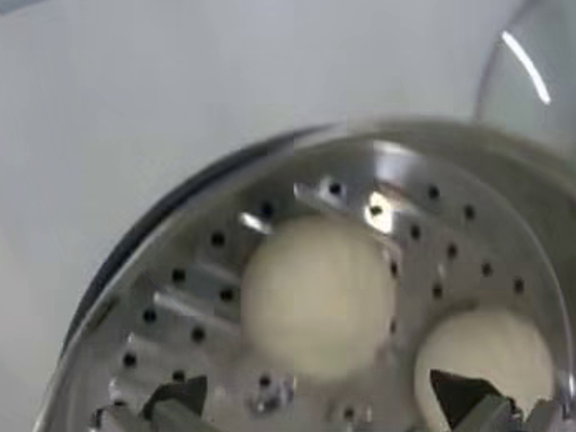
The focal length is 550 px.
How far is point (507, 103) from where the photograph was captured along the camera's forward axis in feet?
1.513

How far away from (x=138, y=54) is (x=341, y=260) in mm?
236

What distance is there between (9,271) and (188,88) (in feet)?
0.584

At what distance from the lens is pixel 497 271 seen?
0.300 meters

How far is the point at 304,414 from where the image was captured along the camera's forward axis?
0.922 feet

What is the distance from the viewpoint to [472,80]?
453 mm

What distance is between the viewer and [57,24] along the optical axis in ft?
1.232

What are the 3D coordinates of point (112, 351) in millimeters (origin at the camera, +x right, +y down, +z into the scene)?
(-82, 63, 251)

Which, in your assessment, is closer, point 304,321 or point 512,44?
point 304,321

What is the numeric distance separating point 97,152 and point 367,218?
20.8cm

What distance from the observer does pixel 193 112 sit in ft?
1.314

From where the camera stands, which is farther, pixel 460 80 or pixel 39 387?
pixel 460 80

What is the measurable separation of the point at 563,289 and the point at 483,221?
0.064 meters

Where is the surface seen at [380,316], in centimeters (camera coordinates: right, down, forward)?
(4.2, 4.6, 24.4)

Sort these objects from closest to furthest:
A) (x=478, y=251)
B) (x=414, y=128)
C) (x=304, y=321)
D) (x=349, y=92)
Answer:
(x=414, y=128)
(x=304, y=321)
(x=478, y=251)
(x=349, y=92)

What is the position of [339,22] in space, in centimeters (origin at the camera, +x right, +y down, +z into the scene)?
(3.9, -14.4, 42.3)

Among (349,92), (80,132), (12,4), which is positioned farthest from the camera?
(12,4)

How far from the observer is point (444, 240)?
291 mm

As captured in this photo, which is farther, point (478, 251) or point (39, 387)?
point (39, 387)

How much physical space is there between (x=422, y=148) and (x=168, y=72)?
20.2 centimetres

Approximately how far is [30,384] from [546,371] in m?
0.340

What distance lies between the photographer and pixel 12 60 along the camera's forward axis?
1.212 feet

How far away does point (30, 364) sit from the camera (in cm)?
38.4
